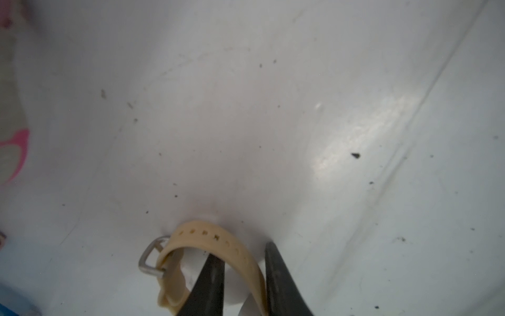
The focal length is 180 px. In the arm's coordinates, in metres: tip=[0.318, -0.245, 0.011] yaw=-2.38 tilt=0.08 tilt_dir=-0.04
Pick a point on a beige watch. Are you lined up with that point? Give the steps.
Beige watch: at (207, 233)
Going straight down, the gripper lands at: (250, 254)
Error right in the image ≈ -0.020 m
Error up in the image ≈ 0.019 m
Image right, in the arm's axes = (cos(yaw), sin(yaw)) = (cos(-2.38), sin(-2.38)) = (-0.724, -0.690)
Image up, in the arm's axes = (-sin(yaw), cos(yaw)) = (0.690, -0.724)
Move = error right * image right + error up * image up = -0.020 * (-0.724, -0.690) + 0.019 * (0.690, -0.724) = (0.028, 0.000) m
Goal = tip + move = (0.318, -0.245) + (0.028, 0.000) = (0.346, -0.245) m
Distance to move = sqrt(0.028^2 + 0.000^2) = 0.028 m
Lined up (within 0.02 m)? 0.028 >= 0.02, so no
